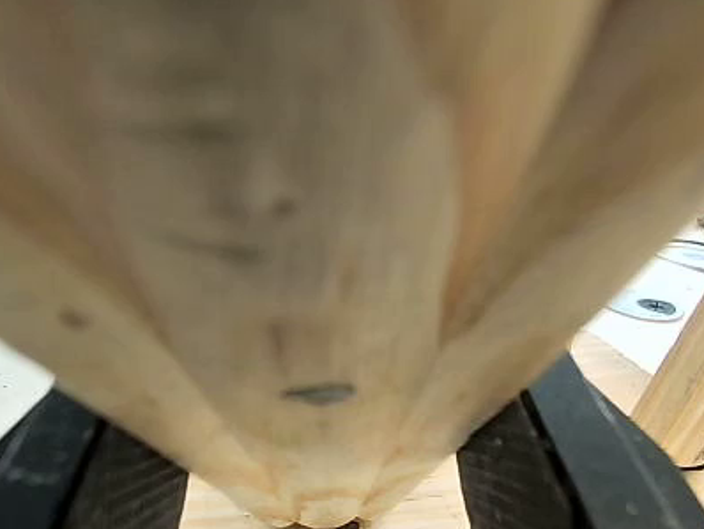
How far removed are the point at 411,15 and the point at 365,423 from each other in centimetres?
4.7

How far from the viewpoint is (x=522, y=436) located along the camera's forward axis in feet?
0.212

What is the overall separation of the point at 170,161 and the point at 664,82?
40mm

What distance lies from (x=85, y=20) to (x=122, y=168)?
0.037ft

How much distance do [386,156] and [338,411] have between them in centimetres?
3.4

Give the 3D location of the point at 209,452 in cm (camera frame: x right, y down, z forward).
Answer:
(-1.9, 2.5, 6.9)

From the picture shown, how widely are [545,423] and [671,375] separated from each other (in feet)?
0.397

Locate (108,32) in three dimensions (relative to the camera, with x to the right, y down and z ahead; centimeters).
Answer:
(-1.7, -1.6, 3.7)

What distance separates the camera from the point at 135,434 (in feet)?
0.213

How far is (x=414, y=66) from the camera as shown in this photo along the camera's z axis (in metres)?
0.041

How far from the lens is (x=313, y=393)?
0.205 ft

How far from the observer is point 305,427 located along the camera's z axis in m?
0.066

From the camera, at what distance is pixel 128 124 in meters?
0.041

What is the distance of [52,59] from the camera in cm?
3.8

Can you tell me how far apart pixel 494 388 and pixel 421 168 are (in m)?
0.033

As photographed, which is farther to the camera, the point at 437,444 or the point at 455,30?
the point at 437,444

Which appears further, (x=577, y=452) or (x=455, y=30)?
(x=577, y=452)

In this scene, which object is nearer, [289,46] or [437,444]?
[289,46]

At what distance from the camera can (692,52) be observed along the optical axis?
1.72 inches

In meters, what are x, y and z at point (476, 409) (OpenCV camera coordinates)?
(0.016, 0.019, 0.069)

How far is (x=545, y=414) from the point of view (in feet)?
0.210
